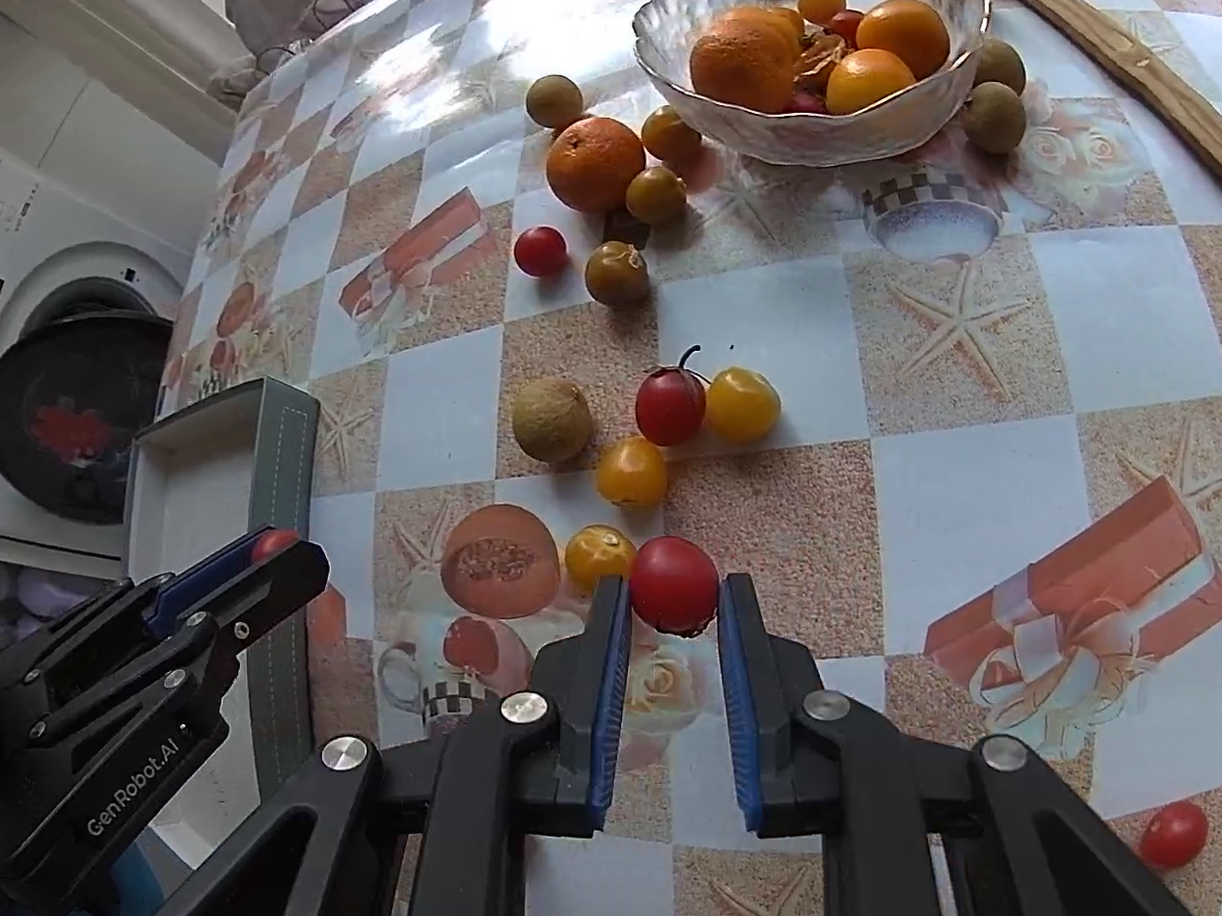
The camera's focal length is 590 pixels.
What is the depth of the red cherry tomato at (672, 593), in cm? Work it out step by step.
Actual span ≈ 2.0 cm
Endpoints: (670, 633), (677, 538)
Span in the image = √((677 − 670)² + (633 − 538)²) = 95 px
Depth = focal length × actual span / span in the image = 590 × 2.0 / 95 = 12.4 cm
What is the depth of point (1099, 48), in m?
0.152
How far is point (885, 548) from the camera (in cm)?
16.1
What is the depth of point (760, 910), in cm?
14.5
